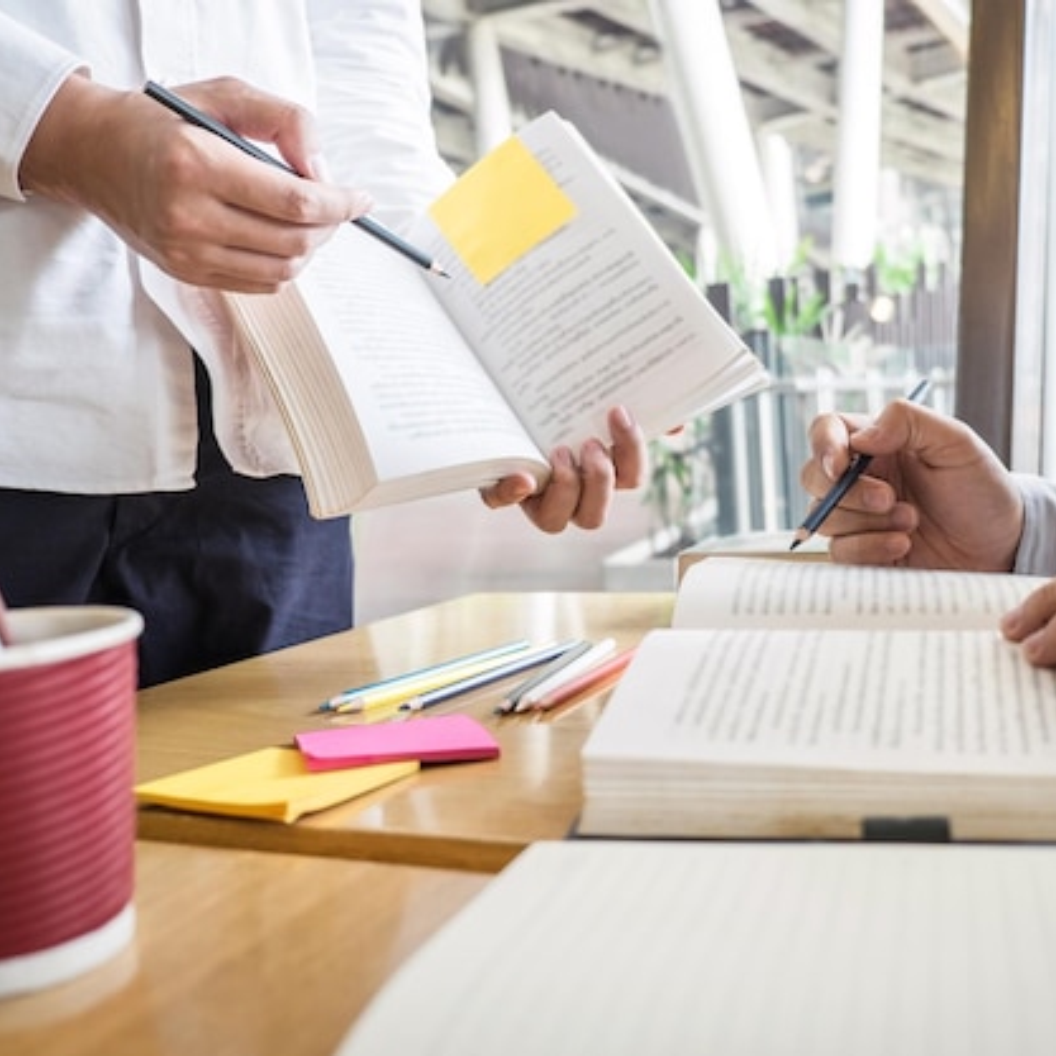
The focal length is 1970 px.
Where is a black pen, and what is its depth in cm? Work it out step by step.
Pixel: (284, 168)
Endpoints: (145, 84), (449, 277)
Size in the image = sqrt((449 - 145)^2 + (277 - 84)^2) = 360 px
True size: about 16.8 cm
Depth = focal length * true size / size in the image = 1970 * 16.8 / 360 = 91.9 cm
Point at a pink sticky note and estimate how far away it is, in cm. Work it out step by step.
Pixel: (398, 743)
Endpoints: (300, 748), (492, 738)
Size in the image = sqrt((492 - 300)^2 + (748 - 738)^2) = 192 px
True size: about 7.9 cm
Depth = focal length * true size / size in the image = 1970 * 7.9 / 192 = 81.1 cm
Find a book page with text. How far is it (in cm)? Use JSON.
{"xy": [897, 707], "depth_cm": 73.8}
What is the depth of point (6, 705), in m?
0.581
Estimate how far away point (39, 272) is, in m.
1.038
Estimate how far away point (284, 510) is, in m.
1.214
